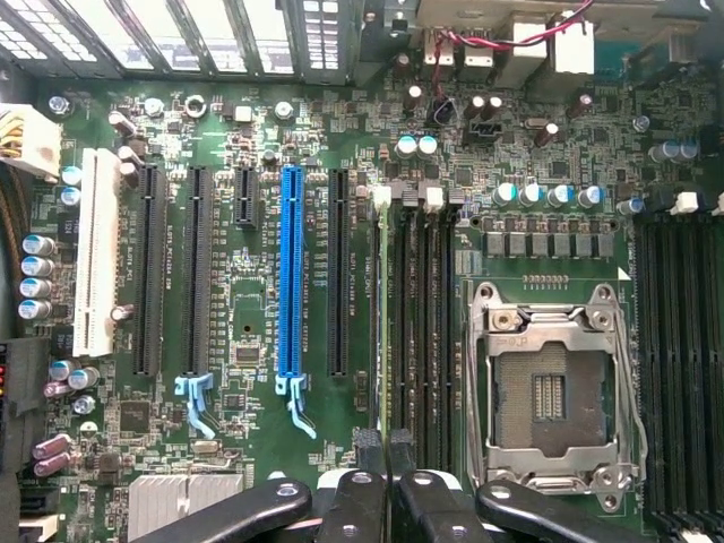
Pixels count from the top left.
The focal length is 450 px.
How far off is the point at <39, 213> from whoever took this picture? 19.5 cm
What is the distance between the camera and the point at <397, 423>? 19.6 cm
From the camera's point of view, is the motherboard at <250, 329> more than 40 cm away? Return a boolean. false
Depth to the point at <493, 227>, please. 20.7 cm
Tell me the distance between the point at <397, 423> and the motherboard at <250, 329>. 7.7 cm
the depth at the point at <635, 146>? 21.4 cm
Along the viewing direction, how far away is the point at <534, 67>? 19.3 cm
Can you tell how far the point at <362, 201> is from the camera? 20.4 cm
